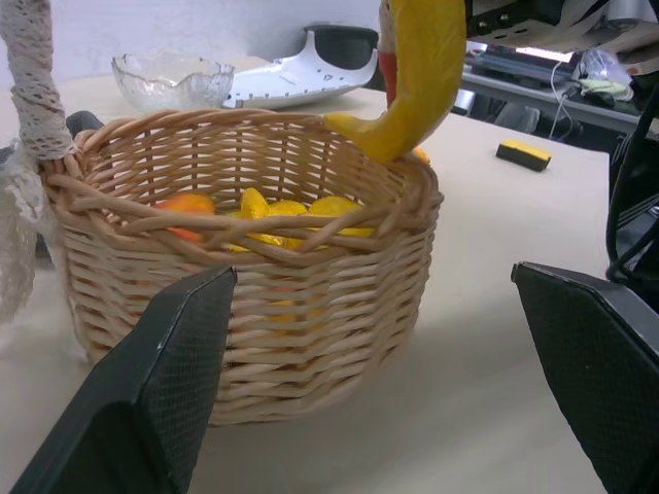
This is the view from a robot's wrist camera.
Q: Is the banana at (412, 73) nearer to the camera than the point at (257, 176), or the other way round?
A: banana at (412, 73)
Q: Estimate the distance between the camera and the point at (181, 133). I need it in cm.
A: 27.5
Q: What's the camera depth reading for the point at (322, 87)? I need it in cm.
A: 65.7
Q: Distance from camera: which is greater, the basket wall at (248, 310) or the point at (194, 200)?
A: point at (194, 200)
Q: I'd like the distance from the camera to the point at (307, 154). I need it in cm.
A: 30.7
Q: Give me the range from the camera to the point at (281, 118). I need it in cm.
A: 29.4
